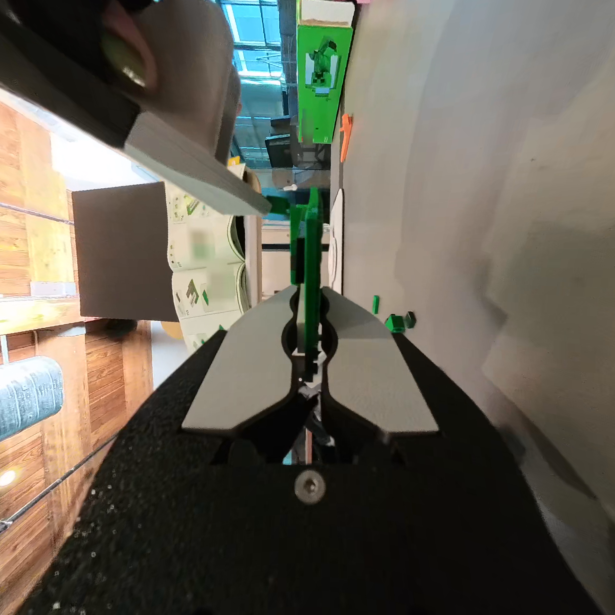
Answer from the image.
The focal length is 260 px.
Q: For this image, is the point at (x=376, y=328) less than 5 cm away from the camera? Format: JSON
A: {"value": false}
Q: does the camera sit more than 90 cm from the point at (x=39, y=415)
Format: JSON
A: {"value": true}
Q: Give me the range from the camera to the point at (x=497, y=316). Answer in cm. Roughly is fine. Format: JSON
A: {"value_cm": 9}
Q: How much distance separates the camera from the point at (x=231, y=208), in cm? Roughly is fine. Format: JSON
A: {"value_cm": 11}
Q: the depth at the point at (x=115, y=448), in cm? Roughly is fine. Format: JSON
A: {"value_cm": 6}
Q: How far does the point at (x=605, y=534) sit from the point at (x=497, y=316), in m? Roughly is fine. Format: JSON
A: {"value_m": 0.06}
